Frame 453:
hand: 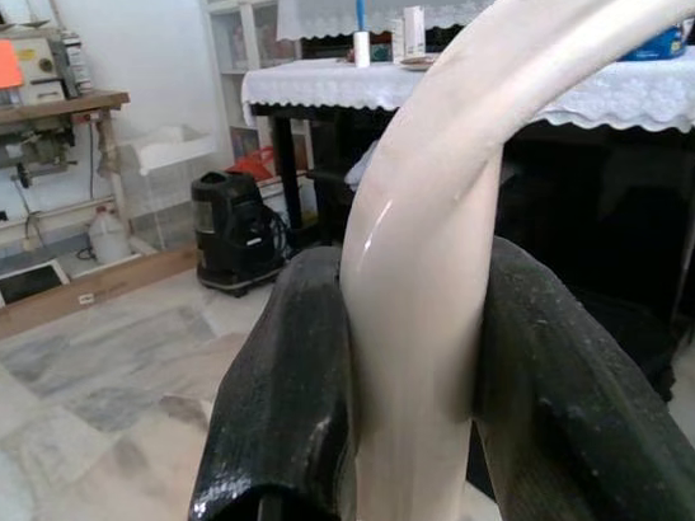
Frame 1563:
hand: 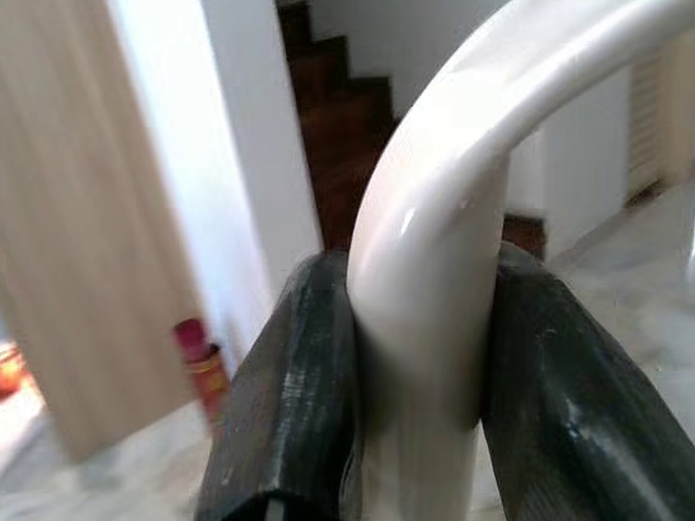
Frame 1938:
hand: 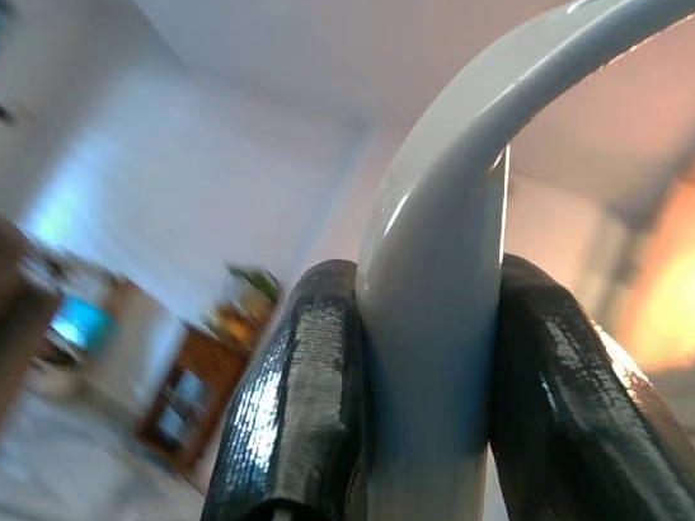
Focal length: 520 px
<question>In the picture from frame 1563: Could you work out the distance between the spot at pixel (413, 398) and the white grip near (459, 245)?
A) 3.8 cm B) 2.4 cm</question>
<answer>B</answer>
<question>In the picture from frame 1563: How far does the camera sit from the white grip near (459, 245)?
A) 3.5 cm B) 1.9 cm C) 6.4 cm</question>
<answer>C</answer>
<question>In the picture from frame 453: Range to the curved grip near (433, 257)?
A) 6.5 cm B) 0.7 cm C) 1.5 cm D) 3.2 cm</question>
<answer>A</answer>
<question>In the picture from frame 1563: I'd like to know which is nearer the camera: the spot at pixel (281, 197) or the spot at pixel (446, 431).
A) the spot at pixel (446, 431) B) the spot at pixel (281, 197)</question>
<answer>A</answer>
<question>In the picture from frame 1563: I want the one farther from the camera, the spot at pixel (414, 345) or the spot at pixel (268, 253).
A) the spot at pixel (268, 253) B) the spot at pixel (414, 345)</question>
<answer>A</answer>
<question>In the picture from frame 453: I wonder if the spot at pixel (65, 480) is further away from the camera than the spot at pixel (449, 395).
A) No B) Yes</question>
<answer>B</answer>
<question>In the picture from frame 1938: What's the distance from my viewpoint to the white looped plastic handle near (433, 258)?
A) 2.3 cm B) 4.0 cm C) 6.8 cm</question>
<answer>C</answer>
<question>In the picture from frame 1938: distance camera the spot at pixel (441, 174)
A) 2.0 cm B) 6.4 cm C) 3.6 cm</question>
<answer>B</answer>
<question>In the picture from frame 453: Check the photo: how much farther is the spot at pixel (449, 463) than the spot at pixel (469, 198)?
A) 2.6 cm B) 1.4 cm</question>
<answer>A</answer>
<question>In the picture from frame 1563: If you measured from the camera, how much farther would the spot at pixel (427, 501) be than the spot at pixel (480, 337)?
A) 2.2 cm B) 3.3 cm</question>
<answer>A</answer>
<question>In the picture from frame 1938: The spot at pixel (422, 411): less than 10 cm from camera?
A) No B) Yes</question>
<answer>B</answer>
